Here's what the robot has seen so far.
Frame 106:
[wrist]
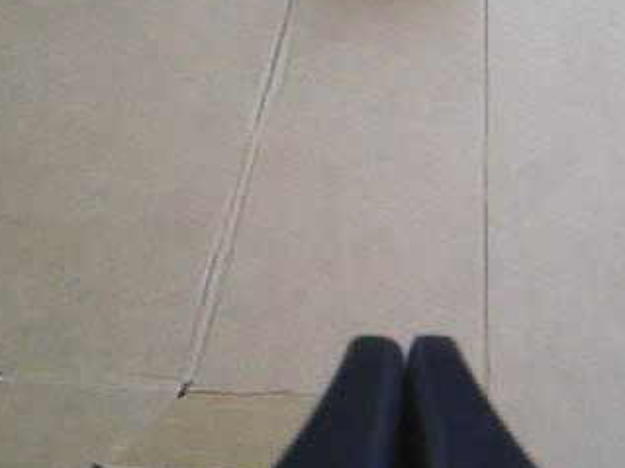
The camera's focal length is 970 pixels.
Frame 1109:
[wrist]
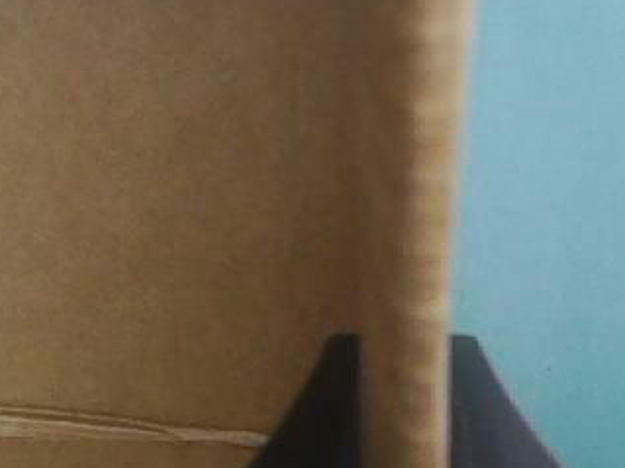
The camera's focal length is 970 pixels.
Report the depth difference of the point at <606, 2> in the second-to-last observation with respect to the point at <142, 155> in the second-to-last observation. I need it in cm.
7.5 centimeters behind.
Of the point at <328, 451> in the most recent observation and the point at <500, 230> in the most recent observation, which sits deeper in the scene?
The point at <500, 230> in the most recent observation lies farther out.
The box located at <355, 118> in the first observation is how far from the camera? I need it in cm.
42.5 centimeters or so.
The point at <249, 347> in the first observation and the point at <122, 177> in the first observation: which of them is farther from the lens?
That would be the point at <122, 177> in the first observation.
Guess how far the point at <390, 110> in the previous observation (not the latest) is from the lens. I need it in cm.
42.9 centimeters or so.
